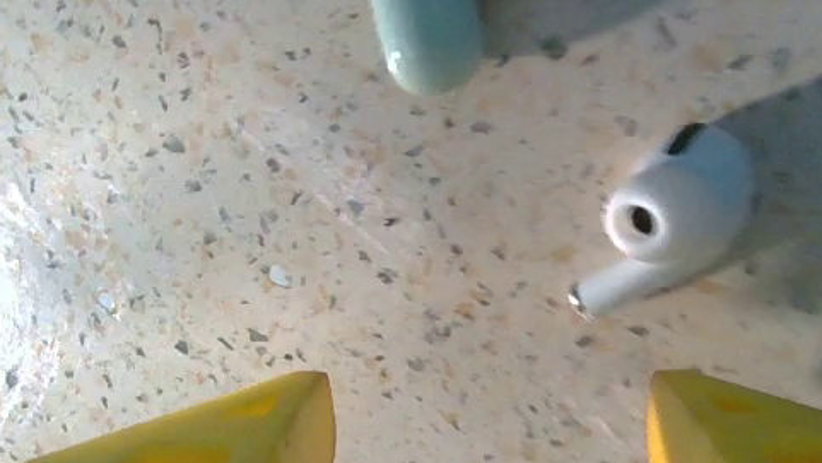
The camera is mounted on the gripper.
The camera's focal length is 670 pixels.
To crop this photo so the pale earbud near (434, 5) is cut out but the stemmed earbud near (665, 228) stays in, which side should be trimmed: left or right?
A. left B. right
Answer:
A
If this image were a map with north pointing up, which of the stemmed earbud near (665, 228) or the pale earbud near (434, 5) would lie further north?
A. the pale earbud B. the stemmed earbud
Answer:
A
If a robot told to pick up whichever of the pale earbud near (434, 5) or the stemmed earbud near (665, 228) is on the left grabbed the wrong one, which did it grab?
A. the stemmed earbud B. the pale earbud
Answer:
A
